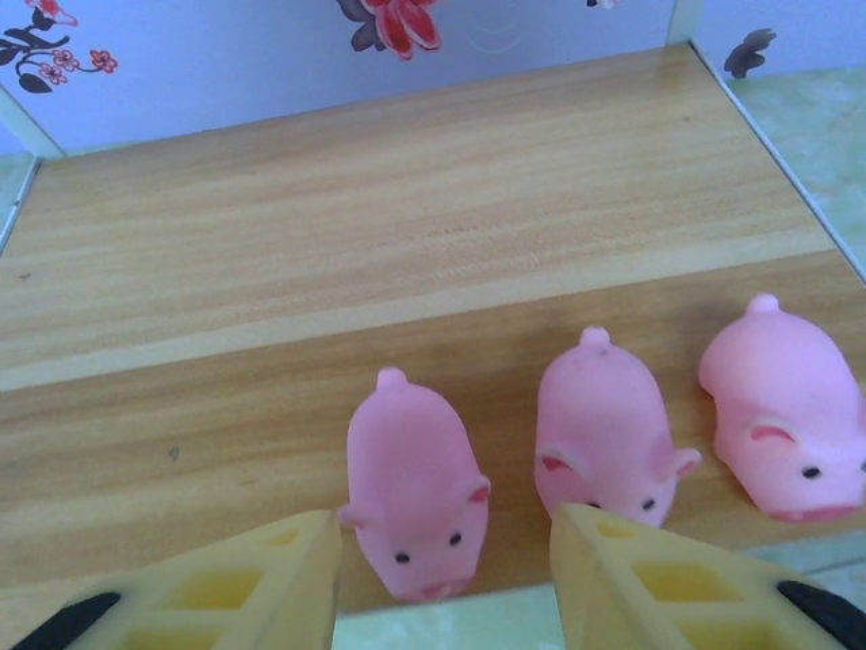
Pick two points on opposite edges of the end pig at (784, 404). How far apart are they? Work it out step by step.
True span ≈ 5.1 cm
Edges: (759, 295), (811, 519)
Apparent span = √((811 - 759)² + (519 - 295)²) = 230 px
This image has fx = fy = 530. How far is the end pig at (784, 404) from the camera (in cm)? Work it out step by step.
Distance from the camera = focal length × true span / apparent span = 530 × 5.1 / 230 = 11.8 cm
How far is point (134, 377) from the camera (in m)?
0.16
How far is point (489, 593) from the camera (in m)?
0.12
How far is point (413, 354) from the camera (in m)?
0.16
